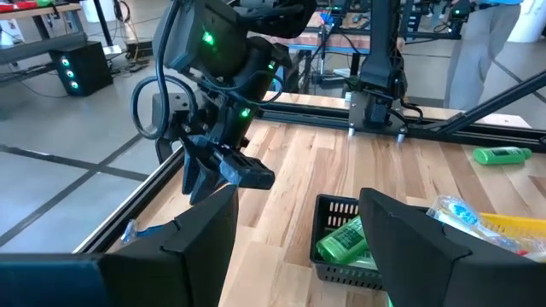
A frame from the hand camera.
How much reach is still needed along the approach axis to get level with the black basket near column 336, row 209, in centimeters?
Approx. 24.6 centimeters.
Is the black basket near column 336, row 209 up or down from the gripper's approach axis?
Down.
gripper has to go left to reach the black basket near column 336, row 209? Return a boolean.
False
